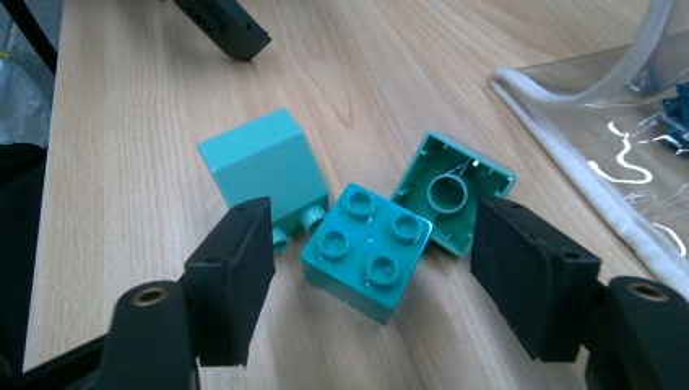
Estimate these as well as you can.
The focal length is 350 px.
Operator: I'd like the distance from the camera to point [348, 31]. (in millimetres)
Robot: Roughly 196mm.
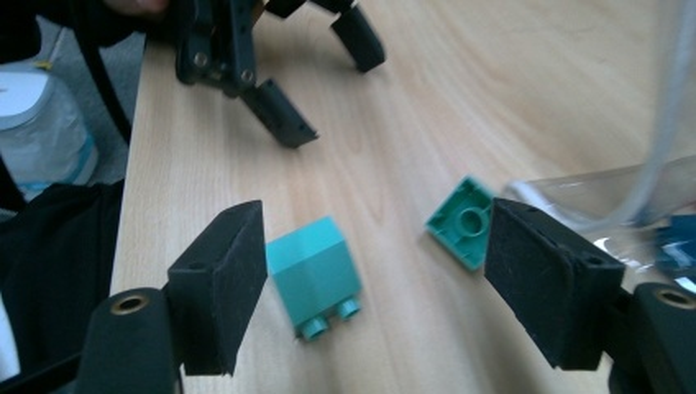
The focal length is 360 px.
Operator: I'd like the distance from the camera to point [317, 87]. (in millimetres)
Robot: Roughly 244mm.
